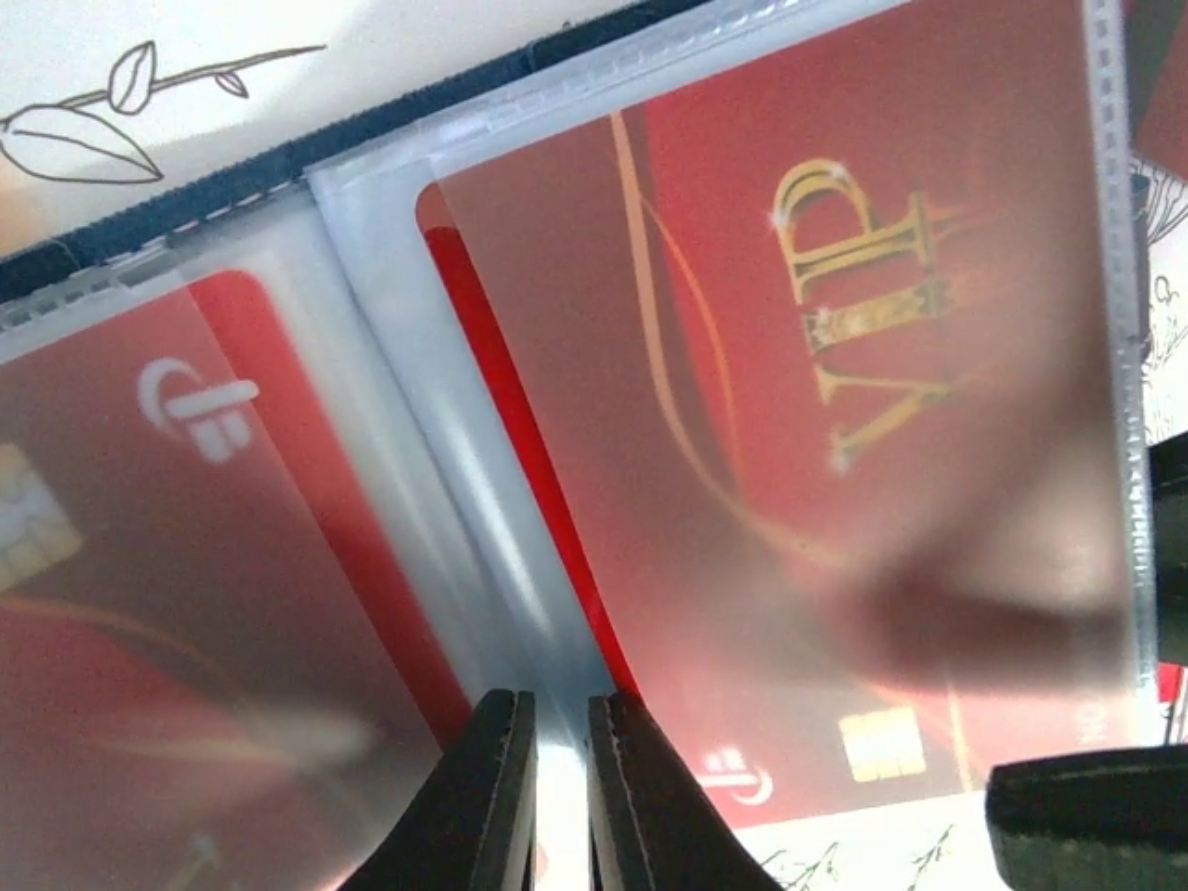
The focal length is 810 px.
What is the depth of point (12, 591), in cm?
6.7
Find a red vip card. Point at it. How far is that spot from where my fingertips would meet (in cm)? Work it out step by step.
Where the fingertips would meet: at (564, 733), depth: about 9.5 cm
Red vip card: at (773, 277), depth: about 7.3 cm
Forward = object depth - fingertip depth = 7.3 - 9.5 = -2.2 cm
Right of the fingertips: about 1.9 cm
Down from the fingertips: about -4.9 cm
Total distance = sqrt(forward^2 + right^2 + down^2) = sqrt((-2.2)^2 + 1.9^2 + (-4.9)^2) = 5.7 cm
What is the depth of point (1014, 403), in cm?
7.6
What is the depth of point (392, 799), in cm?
8.6
